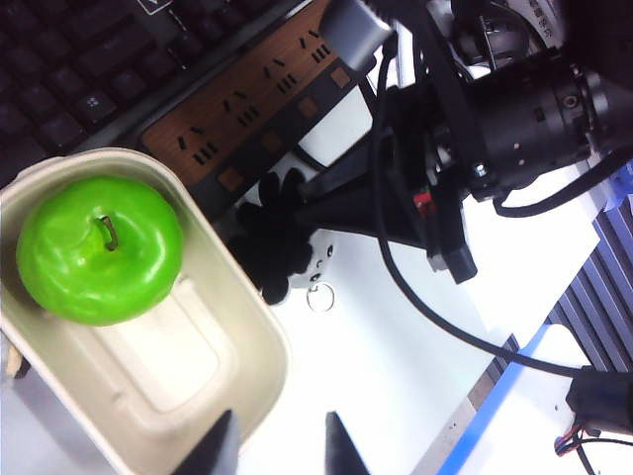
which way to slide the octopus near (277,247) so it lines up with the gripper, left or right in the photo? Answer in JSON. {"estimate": "right"}
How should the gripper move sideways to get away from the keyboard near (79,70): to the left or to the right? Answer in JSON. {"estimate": "right"}
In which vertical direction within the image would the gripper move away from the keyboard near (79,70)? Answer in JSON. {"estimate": "down"}
